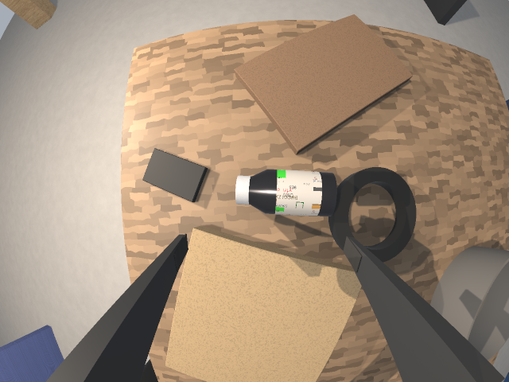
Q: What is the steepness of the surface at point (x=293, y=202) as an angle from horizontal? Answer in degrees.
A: 27 deg
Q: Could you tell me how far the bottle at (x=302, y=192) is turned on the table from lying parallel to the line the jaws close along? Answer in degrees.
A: 2 deg
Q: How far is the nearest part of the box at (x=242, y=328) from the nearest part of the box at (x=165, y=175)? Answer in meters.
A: 0.028 m
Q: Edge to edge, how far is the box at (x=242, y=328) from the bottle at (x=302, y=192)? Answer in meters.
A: 0.035 m
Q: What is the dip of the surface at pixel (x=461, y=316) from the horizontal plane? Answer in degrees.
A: 90 deg
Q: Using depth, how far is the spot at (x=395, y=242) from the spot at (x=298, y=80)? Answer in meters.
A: 0.219 m
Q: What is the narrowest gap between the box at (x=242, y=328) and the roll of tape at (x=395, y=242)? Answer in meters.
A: 0.011 m
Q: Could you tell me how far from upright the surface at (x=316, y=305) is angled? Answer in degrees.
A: 90 deg
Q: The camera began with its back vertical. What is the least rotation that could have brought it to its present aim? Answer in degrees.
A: 85 deg
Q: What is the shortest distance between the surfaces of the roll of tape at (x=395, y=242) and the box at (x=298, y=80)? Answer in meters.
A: 0.055 m
